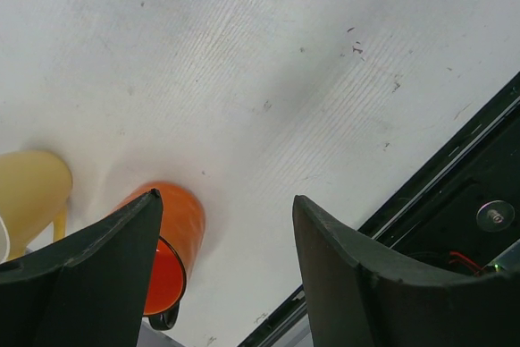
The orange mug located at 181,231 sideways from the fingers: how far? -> 4 centimeters left
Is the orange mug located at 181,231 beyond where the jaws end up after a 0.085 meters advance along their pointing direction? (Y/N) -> N
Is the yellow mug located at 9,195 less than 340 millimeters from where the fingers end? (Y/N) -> Y
